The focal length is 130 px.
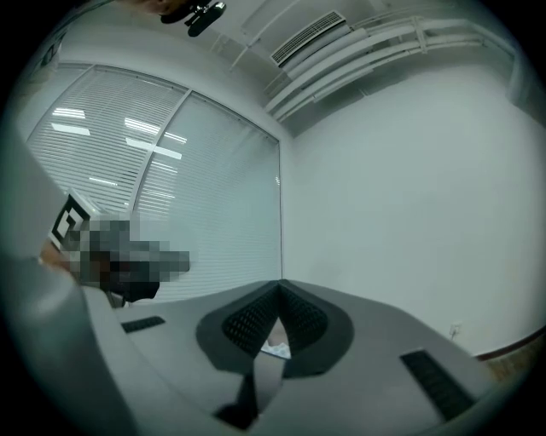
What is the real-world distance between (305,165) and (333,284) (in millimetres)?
1301

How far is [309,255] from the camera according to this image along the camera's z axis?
4.003 ft

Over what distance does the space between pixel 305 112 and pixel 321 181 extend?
1.255 m

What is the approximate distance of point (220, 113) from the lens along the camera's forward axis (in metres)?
0.933

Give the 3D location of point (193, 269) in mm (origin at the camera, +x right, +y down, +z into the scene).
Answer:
(-470, 304, 644)

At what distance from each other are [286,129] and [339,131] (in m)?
0.791

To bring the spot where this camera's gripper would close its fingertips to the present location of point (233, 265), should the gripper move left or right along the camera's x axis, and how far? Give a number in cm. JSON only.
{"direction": "left", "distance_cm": 27.6}

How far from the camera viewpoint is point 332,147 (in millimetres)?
1218

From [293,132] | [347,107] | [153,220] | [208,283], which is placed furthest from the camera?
[293,132]

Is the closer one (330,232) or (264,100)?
(330,232)

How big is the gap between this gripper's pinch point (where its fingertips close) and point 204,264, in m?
0.761

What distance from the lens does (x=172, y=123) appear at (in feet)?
2.114

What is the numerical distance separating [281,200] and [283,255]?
0.535 meters

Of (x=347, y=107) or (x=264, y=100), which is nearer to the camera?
(x=347, y=107)

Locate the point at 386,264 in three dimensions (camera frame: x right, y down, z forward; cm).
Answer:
(80.7, 34.1, 72.2)

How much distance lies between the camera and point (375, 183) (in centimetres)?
86.8

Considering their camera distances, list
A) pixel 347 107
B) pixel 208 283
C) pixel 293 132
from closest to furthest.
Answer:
pixel 208 283
pixel 347 107
pixel 293 132

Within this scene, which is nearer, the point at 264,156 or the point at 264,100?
the point at 264,156

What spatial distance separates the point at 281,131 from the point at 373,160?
3.877 feet

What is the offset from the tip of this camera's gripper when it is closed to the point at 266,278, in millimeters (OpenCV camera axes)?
(-58, 461, 901)

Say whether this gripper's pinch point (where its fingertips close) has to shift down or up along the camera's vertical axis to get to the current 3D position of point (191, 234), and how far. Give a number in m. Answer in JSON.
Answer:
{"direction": "down", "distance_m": 0.050}

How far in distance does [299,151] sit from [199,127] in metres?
1.218

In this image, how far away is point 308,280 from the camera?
1.171 metres

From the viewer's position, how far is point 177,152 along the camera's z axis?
0.668m

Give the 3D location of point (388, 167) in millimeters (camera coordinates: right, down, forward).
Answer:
(912, -400, 793)

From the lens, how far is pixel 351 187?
1.027m

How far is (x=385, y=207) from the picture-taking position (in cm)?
79.6
